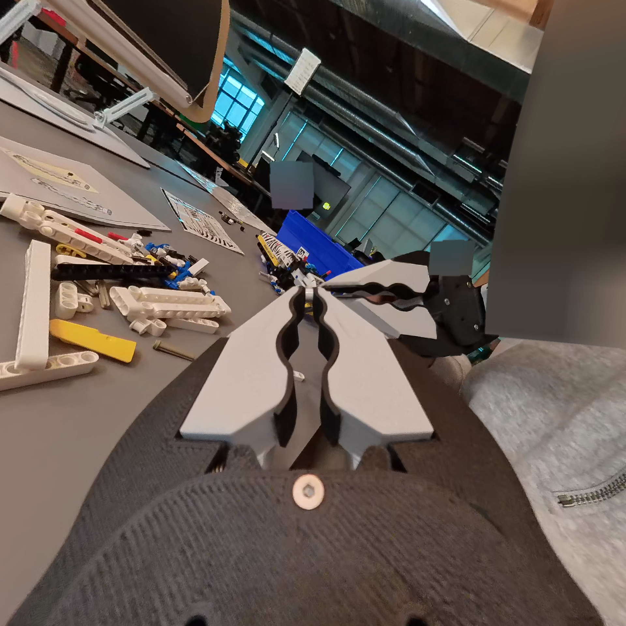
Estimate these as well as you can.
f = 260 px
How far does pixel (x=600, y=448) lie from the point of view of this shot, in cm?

14.8 centimetres.

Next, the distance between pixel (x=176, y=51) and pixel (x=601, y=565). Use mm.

681 millimetres.

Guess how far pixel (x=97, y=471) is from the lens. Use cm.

10.1 centimetres.

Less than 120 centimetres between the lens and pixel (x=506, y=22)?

No.

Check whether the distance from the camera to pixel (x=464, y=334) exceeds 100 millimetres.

Yes.

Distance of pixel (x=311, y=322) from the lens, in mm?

399 millimetres.

